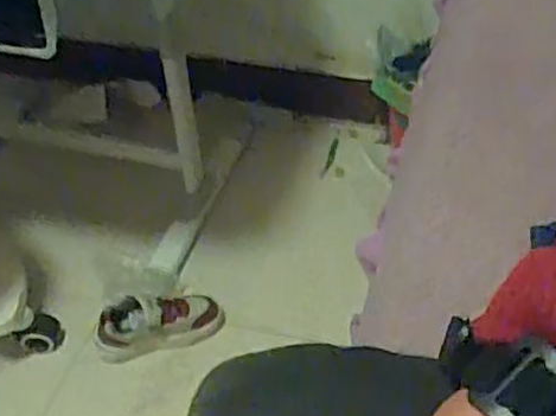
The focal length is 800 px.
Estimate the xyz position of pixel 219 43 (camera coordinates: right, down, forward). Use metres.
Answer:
(-0.124, -0.372, 1.834)

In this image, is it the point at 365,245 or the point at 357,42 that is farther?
the point at 357,42

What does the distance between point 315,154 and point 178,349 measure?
2.021ft

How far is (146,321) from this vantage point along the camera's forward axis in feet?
4.612

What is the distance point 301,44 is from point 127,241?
1.949ft

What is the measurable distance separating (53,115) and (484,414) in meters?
1.894

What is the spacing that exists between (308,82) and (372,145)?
224mm

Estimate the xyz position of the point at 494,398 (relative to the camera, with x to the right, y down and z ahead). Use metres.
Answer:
(0.076, 0.067, 0.274)

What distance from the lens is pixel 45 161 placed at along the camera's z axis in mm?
1771

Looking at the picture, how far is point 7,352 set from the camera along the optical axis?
141.1cm

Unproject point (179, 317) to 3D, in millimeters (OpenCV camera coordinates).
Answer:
(-164, 189, 1431)

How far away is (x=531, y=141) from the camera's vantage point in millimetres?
858

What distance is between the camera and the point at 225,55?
188.1cm

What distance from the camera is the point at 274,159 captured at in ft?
5.932

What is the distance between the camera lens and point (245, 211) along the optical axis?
5.848ft

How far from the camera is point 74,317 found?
5.014 ft

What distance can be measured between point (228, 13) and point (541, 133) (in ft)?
3.348

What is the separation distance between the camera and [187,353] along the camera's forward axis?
1.414 meters

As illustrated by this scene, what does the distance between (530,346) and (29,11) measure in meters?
0.934
